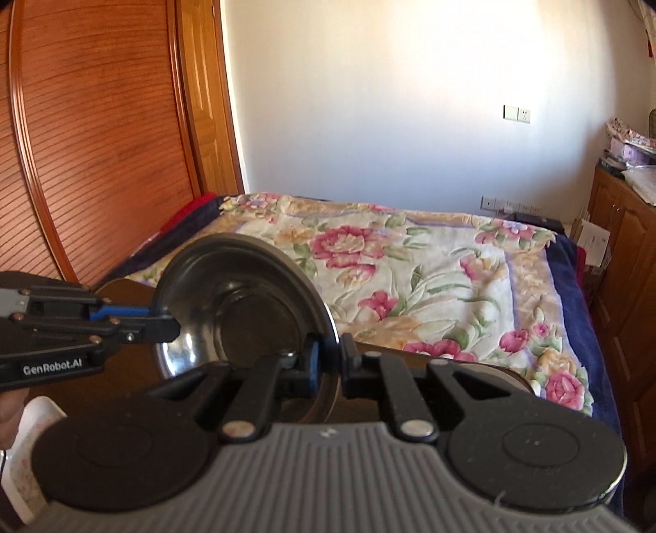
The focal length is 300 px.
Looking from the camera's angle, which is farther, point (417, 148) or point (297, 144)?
point (297, 144)

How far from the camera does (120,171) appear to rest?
834 millimetres

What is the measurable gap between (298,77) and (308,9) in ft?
1.624

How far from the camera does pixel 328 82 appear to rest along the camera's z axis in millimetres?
1642

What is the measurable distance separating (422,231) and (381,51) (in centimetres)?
118.6

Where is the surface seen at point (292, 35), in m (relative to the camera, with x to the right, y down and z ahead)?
(-0.245, -1.503, 1.519)

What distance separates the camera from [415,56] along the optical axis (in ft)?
4.496

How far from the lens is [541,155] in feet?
4.503

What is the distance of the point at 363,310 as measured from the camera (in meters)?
0.755

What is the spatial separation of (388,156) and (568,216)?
4.060 feet

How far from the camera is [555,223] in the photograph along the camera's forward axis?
1466 millimetres

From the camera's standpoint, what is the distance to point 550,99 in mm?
1169

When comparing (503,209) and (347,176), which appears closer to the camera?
(503,209)

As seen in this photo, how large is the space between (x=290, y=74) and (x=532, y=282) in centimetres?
182.4

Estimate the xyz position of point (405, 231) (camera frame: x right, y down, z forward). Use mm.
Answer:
(270, -140, 1070)

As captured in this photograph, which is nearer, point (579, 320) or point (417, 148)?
point (579, 320)

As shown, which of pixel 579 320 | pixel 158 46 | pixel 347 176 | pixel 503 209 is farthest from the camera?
pixel 347 176

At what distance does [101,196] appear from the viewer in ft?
2.569

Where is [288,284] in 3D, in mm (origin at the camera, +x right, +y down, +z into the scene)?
(-19, 7, 138)

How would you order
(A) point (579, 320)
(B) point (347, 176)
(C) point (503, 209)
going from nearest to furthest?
(A) point (579, 320)
(C) point (503, 209)
(B) point (347, 176)

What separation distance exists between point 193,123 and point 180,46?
14.05 inches

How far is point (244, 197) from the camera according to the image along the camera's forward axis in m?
1.355

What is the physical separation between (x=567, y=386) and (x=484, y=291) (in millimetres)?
359
